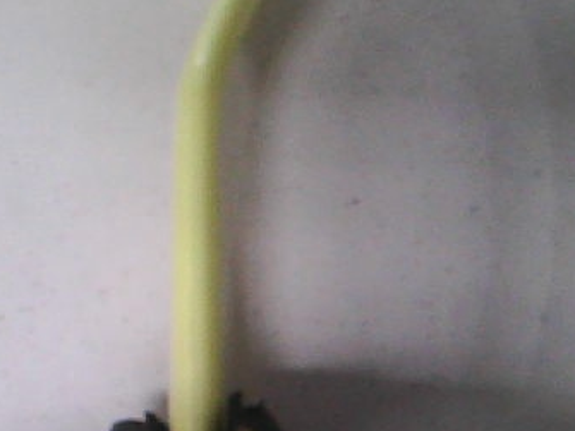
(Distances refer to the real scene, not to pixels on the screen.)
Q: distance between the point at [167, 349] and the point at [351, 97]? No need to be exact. 49 millimeters.
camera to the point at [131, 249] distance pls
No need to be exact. 134 millimeters.
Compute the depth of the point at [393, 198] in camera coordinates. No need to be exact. 135 millimeters.
